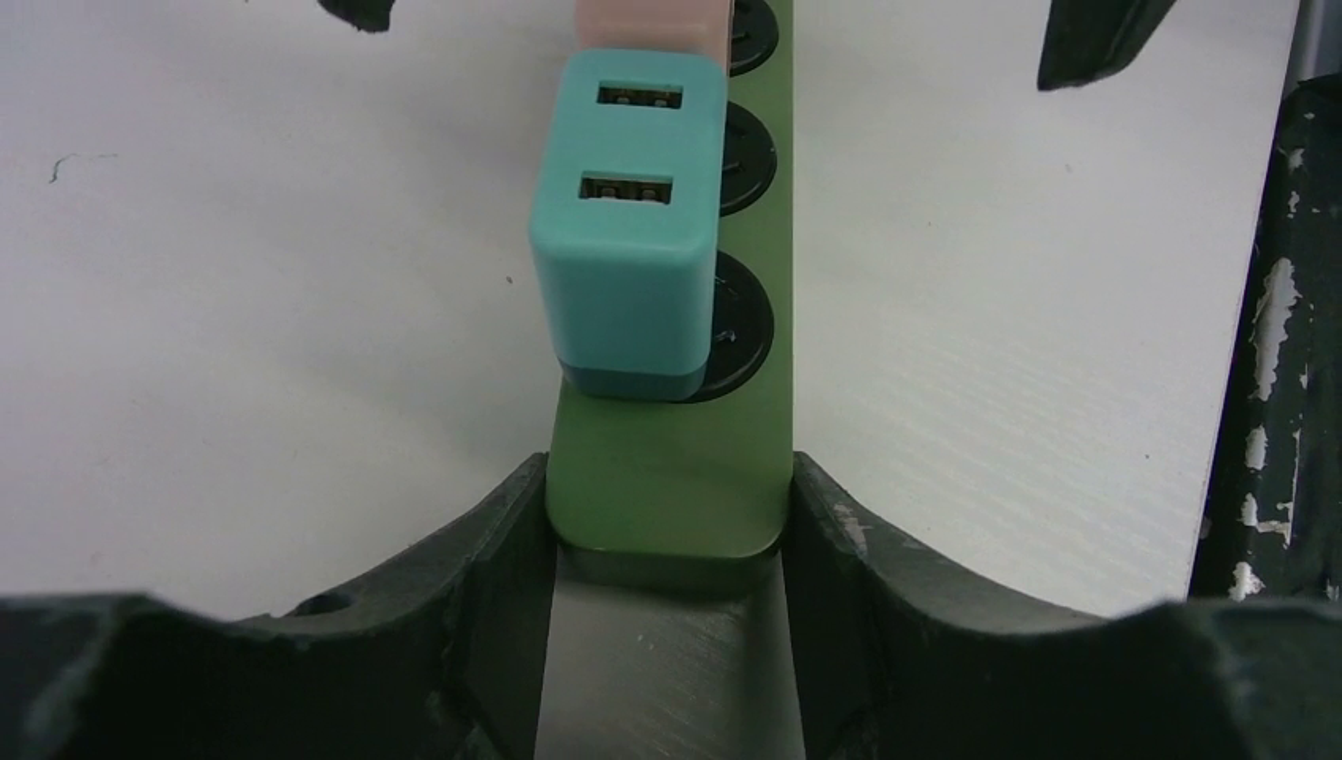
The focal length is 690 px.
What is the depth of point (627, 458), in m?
0.12
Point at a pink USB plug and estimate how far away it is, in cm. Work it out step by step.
Location: (668, 35)
Opposite edges: (578, 35), (730, 35)
Size in the image = 730 - 578 = 152 px
Real size ≈ 2.5 cm
Depth = focal length · real size / size in the image = 690 · 2.5 / 152 = 11.3 cm
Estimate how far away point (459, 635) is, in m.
0.07
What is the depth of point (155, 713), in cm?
3.6
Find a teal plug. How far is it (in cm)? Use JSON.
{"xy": [630, 167], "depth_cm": 9.4}
